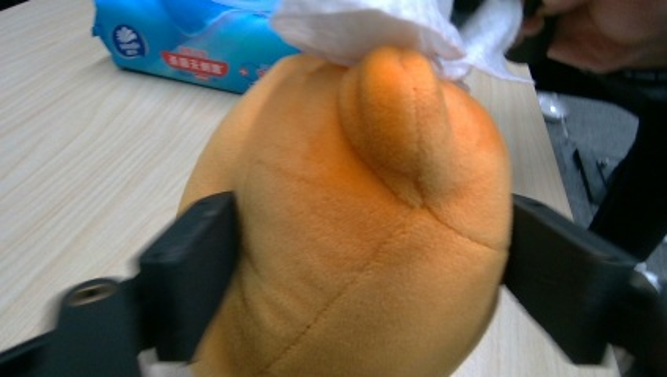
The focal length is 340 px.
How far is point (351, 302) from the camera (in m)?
0.07
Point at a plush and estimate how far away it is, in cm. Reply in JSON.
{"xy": [354, 153], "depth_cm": 7.3}
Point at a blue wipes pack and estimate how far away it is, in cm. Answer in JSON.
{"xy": [205, 43], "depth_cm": 26.9}
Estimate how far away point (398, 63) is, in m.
0.07
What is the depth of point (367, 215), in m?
0.07
